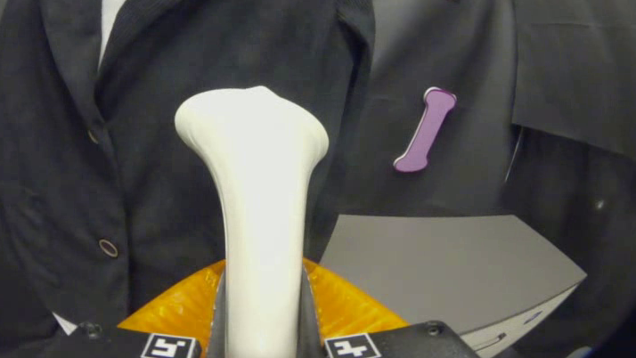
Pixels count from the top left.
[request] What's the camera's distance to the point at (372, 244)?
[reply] Roughly 41.2 centimetres from the viewpoint.
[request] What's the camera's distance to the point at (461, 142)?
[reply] Roughly 80.1 centimetres from the viewpoint.
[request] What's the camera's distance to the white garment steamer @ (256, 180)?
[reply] Roughly 12.4 centimetres from the viewpoint.
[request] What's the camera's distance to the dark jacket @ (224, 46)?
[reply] Roughly 18.5 centimetres from the viewpoint.
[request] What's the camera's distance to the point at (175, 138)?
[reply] Roughly 19.6 centimetres from the viewpoint.
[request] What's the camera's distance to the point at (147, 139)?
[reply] Roughly 18.9 centimetres from the viewpoint.
